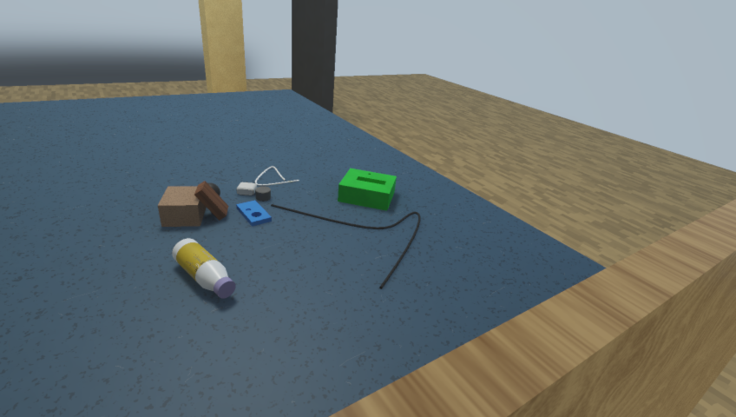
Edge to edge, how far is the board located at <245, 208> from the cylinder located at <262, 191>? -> approximately 1.7 centimeters
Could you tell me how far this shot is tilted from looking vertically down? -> approximately 61 degrees
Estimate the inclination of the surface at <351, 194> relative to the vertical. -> approximately 0 degrees
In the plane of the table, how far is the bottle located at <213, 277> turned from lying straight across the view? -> approximately 43 degrees
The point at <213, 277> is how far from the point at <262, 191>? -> approximately 32.4 centimeters
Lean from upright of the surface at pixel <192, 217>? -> approximately 0 degrees
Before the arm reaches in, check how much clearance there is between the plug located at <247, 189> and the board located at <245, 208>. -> approximately 3.8 centimeters
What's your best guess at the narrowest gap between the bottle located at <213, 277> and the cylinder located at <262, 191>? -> approximately 22.6 centimeters
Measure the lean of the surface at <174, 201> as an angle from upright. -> approximately 89 degrees
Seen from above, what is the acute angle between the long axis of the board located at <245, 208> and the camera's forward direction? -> approximately 40 degrees
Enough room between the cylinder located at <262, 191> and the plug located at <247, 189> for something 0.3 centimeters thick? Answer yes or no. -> yes
